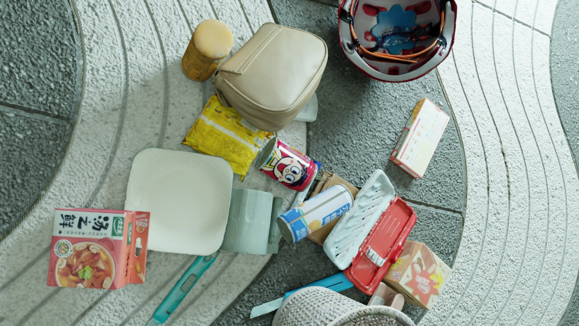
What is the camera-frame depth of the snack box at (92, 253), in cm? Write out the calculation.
Edge pixels: (50, 248), (147, 248)
True size parallel to the image plane ≈ 14.3 cm
Apparent size = 147 - 50 = 97 px
Focal length ≈ 420 px
Depth = focal length * true size / apparent size = 420 * 14.3 / 97 = 61.9 cm
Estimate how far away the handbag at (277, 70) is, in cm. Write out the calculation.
Edge pixels: (313, 34), (250, 124)
True size parallel to the image plane ≈ 18.7 cm
Apparent size = sqrt((313 - 250)^2 + (124 - 34)^2) = 110 px
Depth = focal length * true size / apparent size = 420 * 18.7 / 110 = 71.4 cm
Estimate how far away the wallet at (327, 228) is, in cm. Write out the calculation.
Edge pixels: (343, 178), (307, 238)
True size parallel to the image plane ≈ 13.1 cm
Apparent size = sqrt((343 - 307)^2 + (238 - 178)^2) = 70 px
Depth = focal length * true size / apparent size = 420 * 13.1 / 70 = 78.6 cm
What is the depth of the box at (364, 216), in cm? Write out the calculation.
Edge pixels: (399, 197), (343, 274)
True size parallel to the image plane ≈ 18.4 cm
Apparent size = sqrt((399 - 343)^2 + (274 - 197)^2) = 95 px
Depth = focal length * true size / apparent size = 420 * 18.4 / 95 = 81.3 cm
